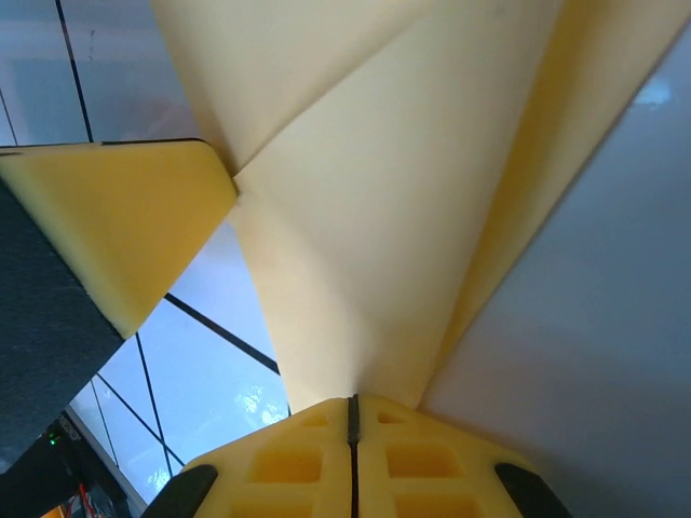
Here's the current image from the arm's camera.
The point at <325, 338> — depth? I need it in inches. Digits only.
3.8
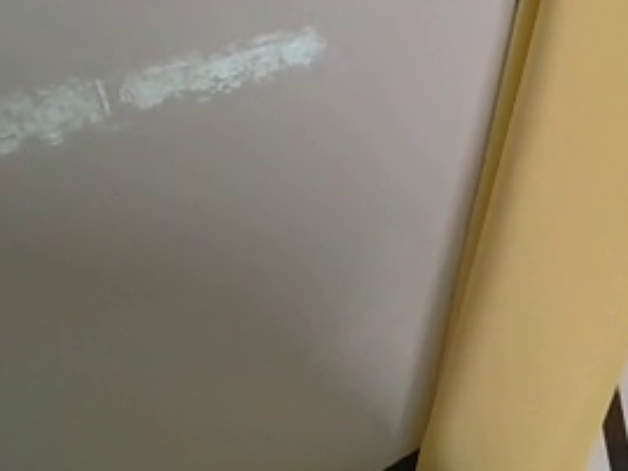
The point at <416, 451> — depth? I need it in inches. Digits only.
3.8
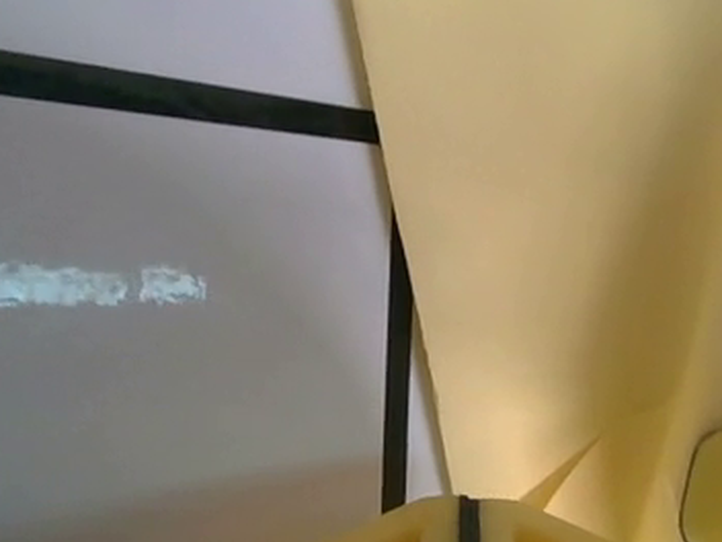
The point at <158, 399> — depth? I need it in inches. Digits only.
3.3
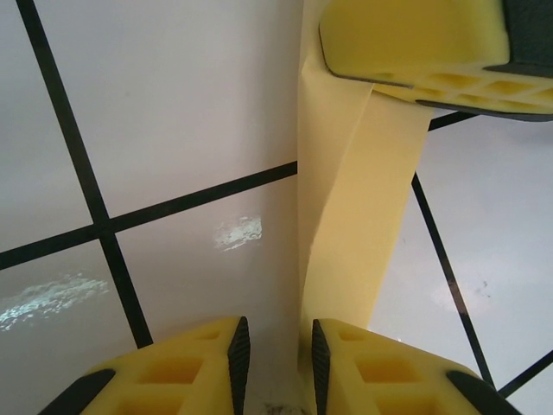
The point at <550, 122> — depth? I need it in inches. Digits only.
5.9
